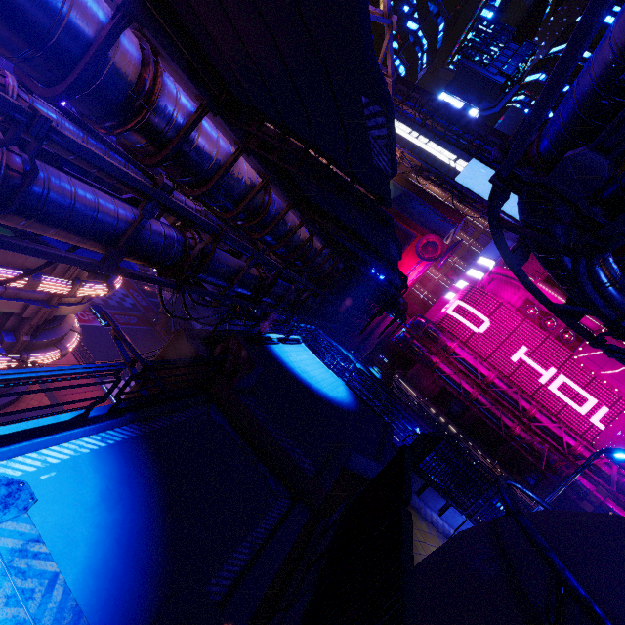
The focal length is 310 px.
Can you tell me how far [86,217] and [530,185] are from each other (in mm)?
9249

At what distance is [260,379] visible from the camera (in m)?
10.0

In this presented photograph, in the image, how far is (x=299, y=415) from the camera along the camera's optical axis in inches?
387

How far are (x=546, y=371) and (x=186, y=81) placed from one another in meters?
40.6

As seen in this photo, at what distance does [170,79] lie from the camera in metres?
6.34

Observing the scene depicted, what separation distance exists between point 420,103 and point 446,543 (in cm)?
5761

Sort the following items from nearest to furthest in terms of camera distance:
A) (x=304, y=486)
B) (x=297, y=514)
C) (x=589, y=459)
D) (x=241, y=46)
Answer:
(x=241, y=46), (x=297, y=514), (x=304, y=486), (x=589, y=459)

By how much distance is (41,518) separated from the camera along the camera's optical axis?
12.7 ft

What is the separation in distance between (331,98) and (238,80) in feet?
9.48

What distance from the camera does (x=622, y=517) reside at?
14.3ft

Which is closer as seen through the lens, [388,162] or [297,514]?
[388,162]

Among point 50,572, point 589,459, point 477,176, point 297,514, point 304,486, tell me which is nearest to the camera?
point 50,572

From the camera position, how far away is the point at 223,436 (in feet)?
24.7

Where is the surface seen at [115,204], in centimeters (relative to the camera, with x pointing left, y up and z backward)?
(458, 251, -728)

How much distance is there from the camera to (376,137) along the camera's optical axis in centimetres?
374

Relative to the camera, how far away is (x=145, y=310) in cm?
3841

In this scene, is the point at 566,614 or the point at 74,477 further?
the point at 74,477

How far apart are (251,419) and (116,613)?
176 inches

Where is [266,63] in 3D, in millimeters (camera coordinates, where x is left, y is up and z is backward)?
(649, 3479, -4375)

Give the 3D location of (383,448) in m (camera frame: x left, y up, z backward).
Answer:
(-2.82, -5.43, -12.45)

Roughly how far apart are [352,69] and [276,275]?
1142 centimetres

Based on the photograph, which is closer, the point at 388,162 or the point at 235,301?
the point at 388,162

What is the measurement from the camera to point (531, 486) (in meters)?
34.7
